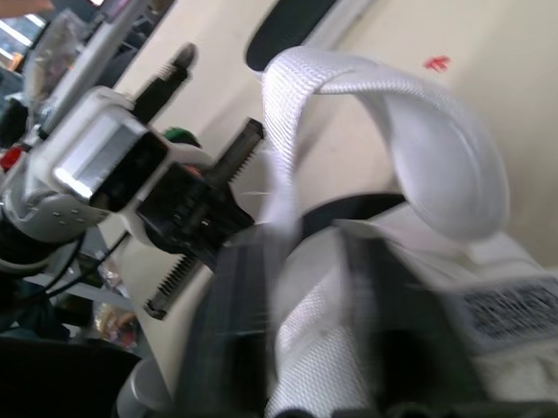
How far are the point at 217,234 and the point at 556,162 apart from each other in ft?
0.515

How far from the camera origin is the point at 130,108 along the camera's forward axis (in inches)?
6.41

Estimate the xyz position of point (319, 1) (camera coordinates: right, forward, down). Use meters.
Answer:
(0.031, 0.284, -0.159)

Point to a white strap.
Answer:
(404, 135)

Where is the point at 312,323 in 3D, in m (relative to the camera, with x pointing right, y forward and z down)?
(0.007, 0.079, 0.024)

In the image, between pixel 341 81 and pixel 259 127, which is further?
pixel 259 127

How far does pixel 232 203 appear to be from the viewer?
0.669 ft

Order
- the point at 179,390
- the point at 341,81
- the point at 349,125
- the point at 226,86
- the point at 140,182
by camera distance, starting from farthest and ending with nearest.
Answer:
the point at 226,86
the point at 349,125
the point at 140,182
the point at 341,81
the point at 179,390

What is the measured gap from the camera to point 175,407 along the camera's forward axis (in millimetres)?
62

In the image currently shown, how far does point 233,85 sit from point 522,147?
26.0 cm

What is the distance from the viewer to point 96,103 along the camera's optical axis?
0.152 m

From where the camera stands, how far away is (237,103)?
339mm

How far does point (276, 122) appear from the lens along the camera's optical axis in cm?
10.1

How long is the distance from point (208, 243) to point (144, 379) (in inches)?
11.62

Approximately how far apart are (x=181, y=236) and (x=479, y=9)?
0.695 ft

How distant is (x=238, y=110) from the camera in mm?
332

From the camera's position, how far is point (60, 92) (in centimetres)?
124.7
